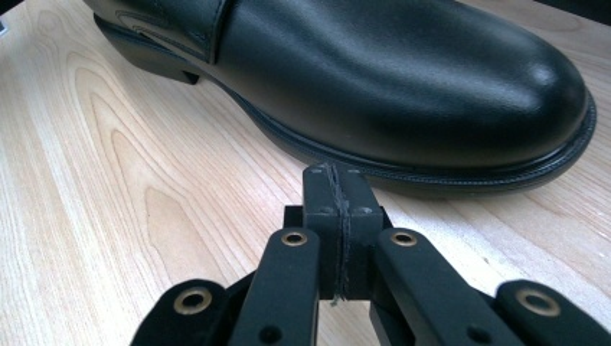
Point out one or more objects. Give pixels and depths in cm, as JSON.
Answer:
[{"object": "black shoe", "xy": [404, 80], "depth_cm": 9.0}]

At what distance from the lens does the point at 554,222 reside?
0.394ft

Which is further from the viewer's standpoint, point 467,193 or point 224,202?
point 224,202

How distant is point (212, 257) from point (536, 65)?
140mm

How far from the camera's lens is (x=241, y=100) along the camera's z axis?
0.167 m

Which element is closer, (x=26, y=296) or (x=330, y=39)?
(x=330, y=39)

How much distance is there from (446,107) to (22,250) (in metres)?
0.226

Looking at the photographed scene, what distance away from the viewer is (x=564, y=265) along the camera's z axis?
0.371 feet

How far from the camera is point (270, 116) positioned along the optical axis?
0.147 m

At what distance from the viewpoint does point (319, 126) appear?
4.46 inches

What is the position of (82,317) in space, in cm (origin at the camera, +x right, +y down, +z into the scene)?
(-10.5, 6.9, 14.8)

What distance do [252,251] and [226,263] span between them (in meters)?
0.013

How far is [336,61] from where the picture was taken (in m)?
0.097

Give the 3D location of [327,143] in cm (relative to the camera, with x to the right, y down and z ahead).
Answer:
(0.9, -1.1, 12.0)

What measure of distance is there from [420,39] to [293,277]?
77 millimetres

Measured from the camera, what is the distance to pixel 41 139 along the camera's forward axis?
0.712 feet

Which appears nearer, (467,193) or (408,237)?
(408,237)

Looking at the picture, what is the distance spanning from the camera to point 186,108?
19.7cm
